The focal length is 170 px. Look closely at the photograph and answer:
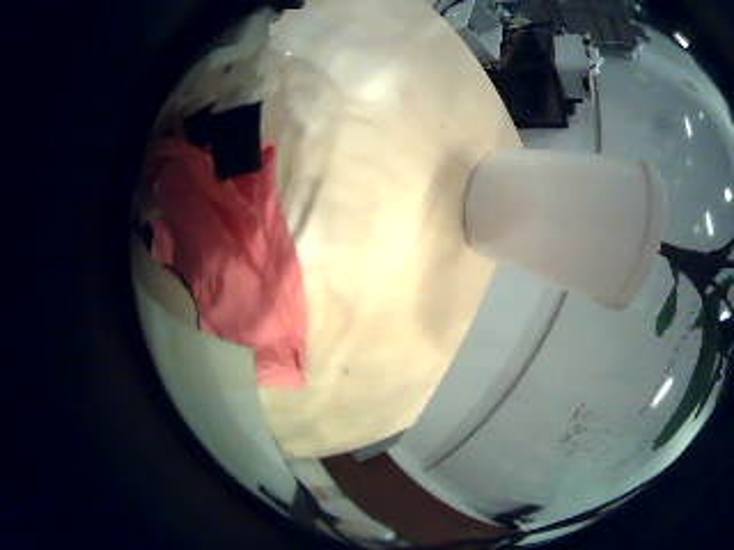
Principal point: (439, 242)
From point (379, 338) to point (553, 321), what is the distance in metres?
0.711

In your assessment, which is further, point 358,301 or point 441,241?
point 441,241

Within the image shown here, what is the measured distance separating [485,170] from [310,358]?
0.914ft

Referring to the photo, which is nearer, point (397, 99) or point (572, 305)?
point (397, 99)

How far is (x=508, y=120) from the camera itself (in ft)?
0.763

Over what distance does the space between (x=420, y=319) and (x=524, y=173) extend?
0.716ft

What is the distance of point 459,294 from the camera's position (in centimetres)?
27.1

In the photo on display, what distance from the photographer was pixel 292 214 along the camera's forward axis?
0.301ft

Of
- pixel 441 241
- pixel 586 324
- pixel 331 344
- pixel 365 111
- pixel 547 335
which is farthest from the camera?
pixel 547 335

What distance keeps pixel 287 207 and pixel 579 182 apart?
23.2 cm

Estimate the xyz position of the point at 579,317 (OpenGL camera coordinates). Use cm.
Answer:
(54.8, -29.7, -52.6)

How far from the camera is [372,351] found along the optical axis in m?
0.175

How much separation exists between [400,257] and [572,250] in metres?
0.165

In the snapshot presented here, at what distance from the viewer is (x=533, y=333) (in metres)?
0.624

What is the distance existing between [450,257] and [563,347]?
70.0 centimetres

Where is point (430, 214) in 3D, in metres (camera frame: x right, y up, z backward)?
(-0.011, 0.030, -0.179)

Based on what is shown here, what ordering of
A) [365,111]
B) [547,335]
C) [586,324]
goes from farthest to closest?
[547,335]
[586,324]
[365,111]

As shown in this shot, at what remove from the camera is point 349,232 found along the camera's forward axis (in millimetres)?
125

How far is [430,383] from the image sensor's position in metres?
0.312

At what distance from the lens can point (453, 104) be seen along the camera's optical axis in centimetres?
15.3

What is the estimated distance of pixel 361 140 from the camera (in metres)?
0.109

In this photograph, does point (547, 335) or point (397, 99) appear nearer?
point (397, 99)

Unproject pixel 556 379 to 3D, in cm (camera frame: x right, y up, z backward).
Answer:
(48.4, -57.3, -50.1)
